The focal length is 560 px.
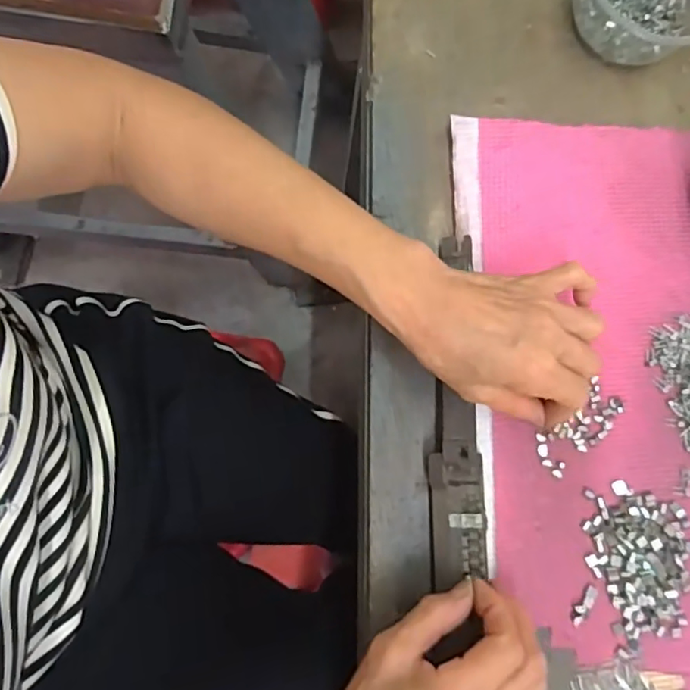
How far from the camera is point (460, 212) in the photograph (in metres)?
0.381

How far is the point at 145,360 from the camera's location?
53.2 centimetres

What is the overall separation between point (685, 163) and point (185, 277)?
2.812 ft

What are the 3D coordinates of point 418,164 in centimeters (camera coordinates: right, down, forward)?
(5.3, -13.1, 39.2)

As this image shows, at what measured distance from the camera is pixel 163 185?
0.321 metres

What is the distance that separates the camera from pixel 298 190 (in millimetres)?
316

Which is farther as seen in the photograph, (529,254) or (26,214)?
(26,214)

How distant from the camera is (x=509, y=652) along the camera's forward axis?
0.987 ft

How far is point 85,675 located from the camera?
1.671ft

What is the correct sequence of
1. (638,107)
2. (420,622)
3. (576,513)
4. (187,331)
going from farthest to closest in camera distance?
(187,331) > (638,107) > (576,513) > (420,622)

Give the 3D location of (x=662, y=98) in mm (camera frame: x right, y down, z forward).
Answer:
(248, -194, 409)

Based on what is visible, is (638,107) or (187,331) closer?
(638,107)

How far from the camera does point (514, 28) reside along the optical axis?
40.1 cm

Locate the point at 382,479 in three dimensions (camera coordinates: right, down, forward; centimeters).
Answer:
(2.6, 8.6, 37.7)

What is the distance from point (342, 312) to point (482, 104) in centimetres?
71.6

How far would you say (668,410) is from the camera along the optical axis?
37.6 cm

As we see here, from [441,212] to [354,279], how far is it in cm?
11.3

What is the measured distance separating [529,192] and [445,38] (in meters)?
0.133

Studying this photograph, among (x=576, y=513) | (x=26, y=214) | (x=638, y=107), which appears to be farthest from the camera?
(x=26, y=214)

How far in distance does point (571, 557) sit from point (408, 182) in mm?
270

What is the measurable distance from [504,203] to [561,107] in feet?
0.325

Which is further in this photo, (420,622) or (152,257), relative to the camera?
(152,257)

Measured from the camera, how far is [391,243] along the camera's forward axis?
315 mm
